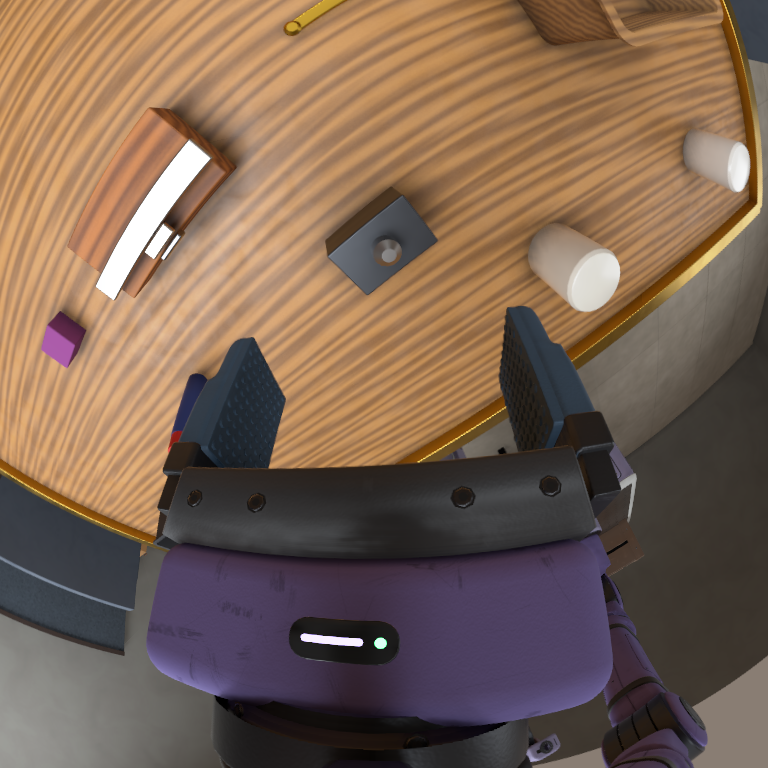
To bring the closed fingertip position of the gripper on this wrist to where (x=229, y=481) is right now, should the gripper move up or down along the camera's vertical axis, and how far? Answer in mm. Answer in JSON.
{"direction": "down", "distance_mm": 33}

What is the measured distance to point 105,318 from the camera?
31.1 centimetres

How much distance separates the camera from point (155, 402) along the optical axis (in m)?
0.415

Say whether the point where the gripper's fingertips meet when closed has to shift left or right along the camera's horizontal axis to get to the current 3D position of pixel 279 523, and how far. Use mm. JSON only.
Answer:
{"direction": "left", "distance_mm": 20}

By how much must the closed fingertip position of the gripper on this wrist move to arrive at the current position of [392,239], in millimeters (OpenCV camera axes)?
(8, -117, 146)

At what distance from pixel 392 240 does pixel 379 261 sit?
0.073 feet

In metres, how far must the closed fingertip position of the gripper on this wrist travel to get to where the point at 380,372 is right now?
0.334

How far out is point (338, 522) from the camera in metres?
0.061

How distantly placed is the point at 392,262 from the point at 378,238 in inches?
1.01

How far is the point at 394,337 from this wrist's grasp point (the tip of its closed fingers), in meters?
0.302

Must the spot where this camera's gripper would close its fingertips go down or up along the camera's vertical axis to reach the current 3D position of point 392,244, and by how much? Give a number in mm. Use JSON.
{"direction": "up", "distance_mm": 111}

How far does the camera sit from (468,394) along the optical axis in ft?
1.753

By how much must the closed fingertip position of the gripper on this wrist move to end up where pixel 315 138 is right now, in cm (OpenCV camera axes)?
(-6.3, -21.9, 11.9)

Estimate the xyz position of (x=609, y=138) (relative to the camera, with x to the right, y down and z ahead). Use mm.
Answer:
(282, -307, 271)

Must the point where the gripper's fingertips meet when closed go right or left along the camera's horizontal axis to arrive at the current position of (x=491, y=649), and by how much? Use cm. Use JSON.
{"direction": "right", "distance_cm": 1.8}

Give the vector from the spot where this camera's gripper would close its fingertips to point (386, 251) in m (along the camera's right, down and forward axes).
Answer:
(0.003, -0.104, 0.144)

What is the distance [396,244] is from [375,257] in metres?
0.022

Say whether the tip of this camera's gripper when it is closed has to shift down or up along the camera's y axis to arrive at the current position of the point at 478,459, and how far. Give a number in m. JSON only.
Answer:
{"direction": "down", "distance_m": 0.026}

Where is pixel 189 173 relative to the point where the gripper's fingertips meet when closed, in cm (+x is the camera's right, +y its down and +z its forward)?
(-15.2, -15.5, 6.5)

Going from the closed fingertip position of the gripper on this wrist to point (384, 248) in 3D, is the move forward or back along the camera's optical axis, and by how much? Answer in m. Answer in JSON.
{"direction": "forward", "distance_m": 0.143}
